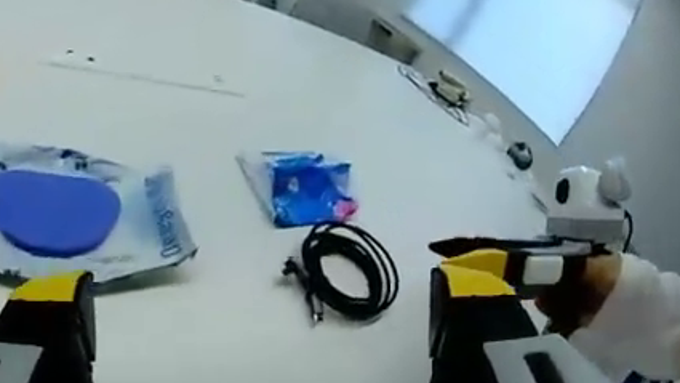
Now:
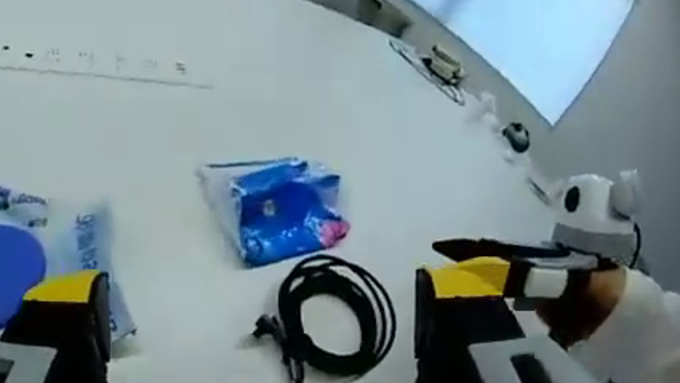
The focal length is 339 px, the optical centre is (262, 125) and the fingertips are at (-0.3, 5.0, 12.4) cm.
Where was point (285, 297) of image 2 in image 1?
[307, 251]
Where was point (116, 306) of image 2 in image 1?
[181, 235]
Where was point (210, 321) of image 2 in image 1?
[249, 262]
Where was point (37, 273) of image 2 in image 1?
[114, 214]
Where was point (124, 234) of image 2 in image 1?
[184, 192]
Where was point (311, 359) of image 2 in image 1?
[328, 300]
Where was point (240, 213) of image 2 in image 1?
[273, 184]
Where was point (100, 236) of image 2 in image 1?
[166, 191]
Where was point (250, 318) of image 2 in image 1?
[280, 262]
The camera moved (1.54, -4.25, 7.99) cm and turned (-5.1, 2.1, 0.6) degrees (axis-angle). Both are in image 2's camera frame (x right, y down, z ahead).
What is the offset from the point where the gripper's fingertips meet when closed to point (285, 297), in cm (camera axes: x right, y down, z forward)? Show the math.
Match in image 1: (307, 251)
Lens distortion: too large to triangulate
Estimated depth ≈ 23.0 cm
Right of the camera ≈ 1.8 cm
Down from the camera ≈ 12.9 cm
From the fingertips = (right, down, depth) − fingertips = (1.8, 12.9, 23.0) − (-0.3, 5.0, 12.4) = (2.1, 7.9, 10.6) cm
Between the fingers? no
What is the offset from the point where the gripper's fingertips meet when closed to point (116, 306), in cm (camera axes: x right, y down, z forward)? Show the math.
Match in image 1: (181, 235)
Lens distortion: too large to triangulate
Estimated depth ≈ 16.2 cm
Right of the camera ≈ -8.4 cm
Down from the camera ≈ 10.5 cm
From the fingertips = (right, down, depth) − fingertips = (-8.4, 10.5, 16.2) − (-0.3, 5.0, 12.4) = (-8.1, 5.5, 3.8) cm
Between the fingers? no
